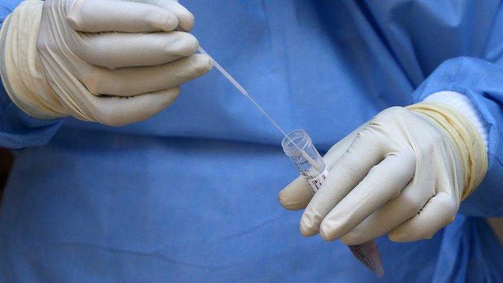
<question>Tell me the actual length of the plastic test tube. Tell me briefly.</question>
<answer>Estimated 11.6 centimeters.</answer>
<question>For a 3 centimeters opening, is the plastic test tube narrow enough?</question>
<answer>Yes</answer>
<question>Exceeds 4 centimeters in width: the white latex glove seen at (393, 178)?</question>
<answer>Yes</answer>
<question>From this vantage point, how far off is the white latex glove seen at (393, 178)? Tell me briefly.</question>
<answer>About 51.1 centimeters from the camera.</answer>
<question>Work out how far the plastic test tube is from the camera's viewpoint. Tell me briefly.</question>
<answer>Looks like 54.3 centimeters.</answer>
